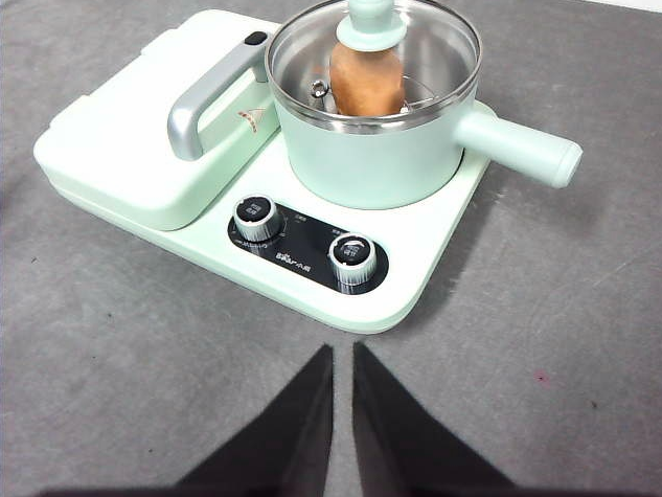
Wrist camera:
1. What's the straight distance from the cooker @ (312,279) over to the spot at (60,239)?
Approx. 27.8 cm
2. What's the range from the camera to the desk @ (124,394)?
Approx. 36.5 cm
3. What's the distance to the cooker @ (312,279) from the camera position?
Approx. 34.2 cm
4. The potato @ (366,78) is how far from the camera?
Approx. 33.9 cm
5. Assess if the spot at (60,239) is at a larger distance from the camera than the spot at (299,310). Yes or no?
Yes
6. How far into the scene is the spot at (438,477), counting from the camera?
Approx. 6.7 cm
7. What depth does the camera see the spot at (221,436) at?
Approx. 34.0 cm
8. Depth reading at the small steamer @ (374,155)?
Approx. 32.7 cm
